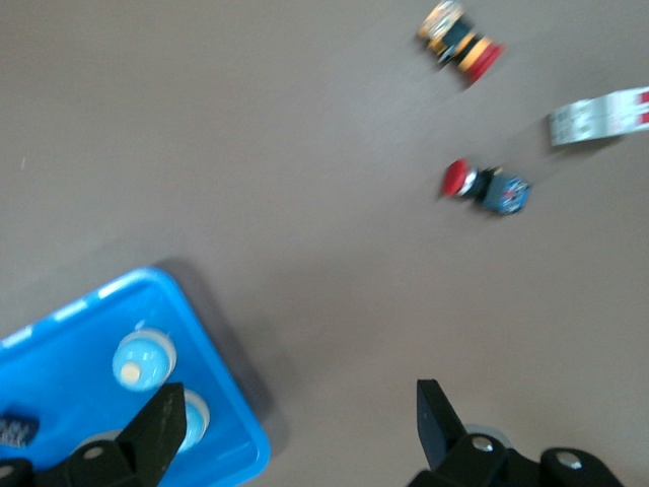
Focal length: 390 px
Measured only along the gripper's pointing direction, how far away from the fingertips is the blue tray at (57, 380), in centimeters?
~27.5cm
How far is the blue tray displaced sideways from the gripper fingers, in centimeters?
29.8cm to the left
